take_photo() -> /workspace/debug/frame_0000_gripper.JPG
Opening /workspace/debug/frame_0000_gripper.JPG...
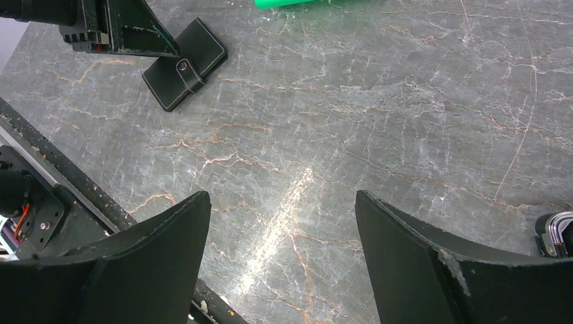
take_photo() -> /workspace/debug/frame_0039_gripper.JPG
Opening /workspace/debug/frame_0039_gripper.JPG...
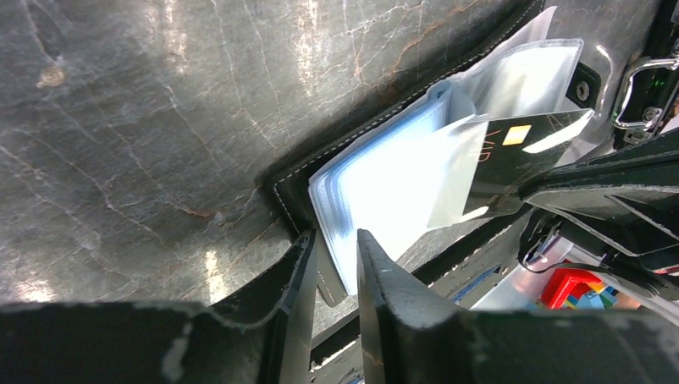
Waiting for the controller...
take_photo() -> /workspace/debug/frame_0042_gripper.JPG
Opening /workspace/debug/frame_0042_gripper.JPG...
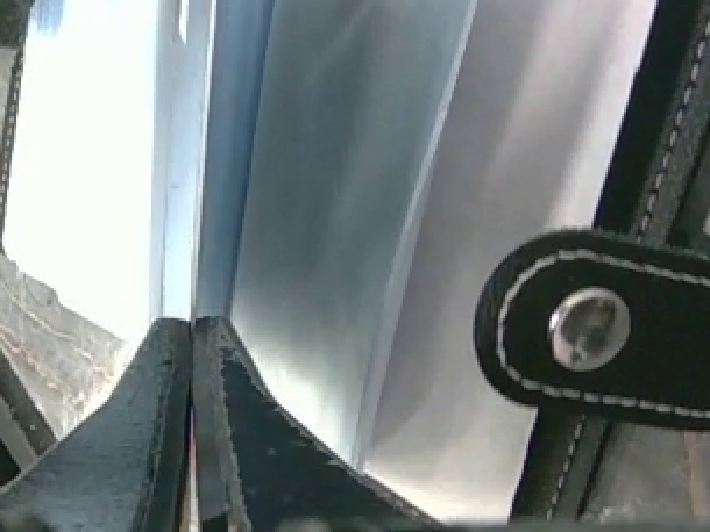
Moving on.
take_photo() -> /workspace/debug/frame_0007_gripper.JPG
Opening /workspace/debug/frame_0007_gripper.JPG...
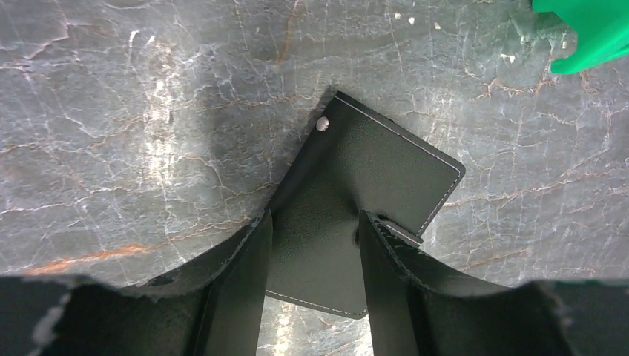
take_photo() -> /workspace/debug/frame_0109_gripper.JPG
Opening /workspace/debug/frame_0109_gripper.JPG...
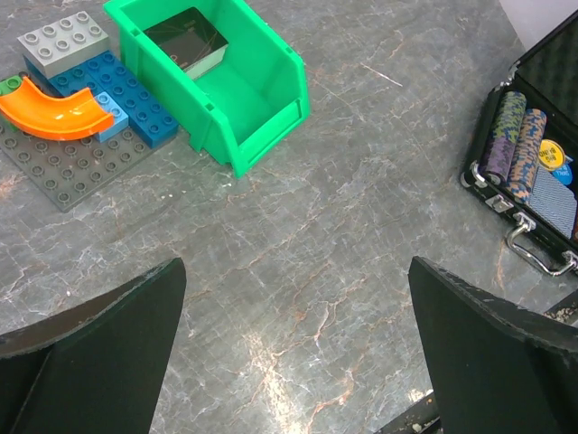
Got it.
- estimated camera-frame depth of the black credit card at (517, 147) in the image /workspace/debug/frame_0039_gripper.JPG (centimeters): 15.8
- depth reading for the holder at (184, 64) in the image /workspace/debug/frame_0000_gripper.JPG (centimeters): 34.7
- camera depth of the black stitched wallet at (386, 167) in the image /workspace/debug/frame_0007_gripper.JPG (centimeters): 15.5
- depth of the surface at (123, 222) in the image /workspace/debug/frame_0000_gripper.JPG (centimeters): 36.0
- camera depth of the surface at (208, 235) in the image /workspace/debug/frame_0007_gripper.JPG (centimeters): 15.9
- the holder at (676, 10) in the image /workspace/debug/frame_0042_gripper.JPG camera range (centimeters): 13.8
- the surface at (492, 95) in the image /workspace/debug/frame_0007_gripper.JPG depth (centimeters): 16.7
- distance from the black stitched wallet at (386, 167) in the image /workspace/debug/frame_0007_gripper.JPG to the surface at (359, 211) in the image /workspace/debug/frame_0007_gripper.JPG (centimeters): 2.5
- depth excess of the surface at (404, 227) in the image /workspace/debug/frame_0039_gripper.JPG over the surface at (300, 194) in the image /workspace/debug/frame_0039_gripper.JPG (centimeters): 5.1
